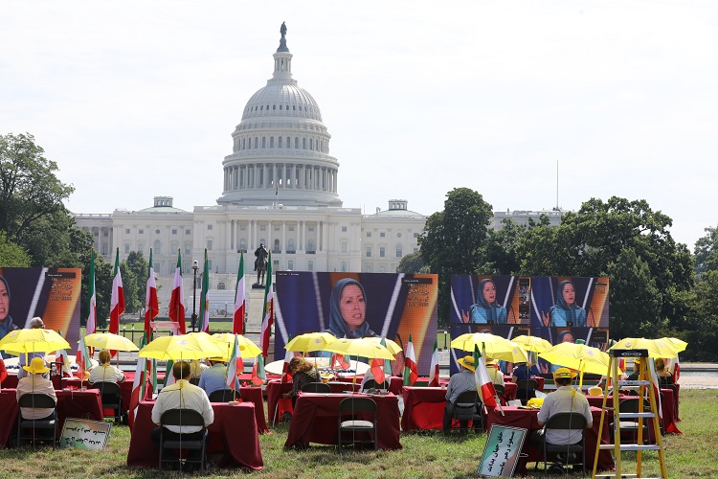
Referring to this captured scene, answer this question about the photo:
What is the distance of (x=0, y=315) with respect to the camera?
3531 centimetres

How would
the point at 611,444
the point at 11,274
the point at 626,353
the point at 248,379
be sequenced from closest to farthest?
the point at 626,353 < the point at 611,444 < the point at 248,379 < the point at 11,274

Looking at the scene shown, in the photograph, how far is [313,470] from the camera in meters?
15.5

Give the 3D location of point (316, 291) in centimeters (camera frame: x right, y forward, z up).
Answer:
(-126, 3656, -154)

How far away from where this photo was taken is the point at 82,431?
17328 millimetres

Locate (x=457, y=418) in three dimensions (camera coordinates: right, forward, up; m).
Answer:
(1.52, 19.12, -2.76)

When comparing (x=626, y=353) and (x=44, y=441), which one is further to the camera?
(x=44, y=441)

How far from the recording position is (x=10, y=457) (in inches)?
632

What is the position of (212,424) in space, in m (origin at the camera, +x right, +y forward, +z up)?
(-1.88, 15.80, -2.36)

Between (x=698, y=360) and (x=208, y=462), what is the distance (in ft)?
135

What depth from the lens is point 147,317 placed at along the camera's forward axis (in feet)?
66.2

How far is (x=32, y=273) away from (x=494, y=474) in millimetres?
23334

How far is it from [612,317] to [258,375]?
38.7 metres

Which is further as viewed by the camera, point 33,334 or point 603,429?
point 33,334

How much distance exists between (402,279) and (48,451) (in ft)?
71.0

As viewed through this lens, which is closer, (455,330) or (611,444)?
(611,444)

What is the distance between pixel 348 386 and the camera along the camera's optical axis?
2139 cm

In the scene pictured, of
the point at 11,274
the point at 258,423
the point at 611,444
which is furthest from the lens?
the point at 11,274

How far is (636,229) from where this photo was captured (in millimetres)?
62812

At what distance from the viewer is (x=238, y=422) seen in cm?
1570

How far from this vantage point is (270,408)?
21312 millimetres

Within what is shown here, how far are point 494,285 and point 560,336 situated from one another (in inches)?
106

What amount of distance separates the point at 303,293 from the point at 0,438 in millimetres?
19910
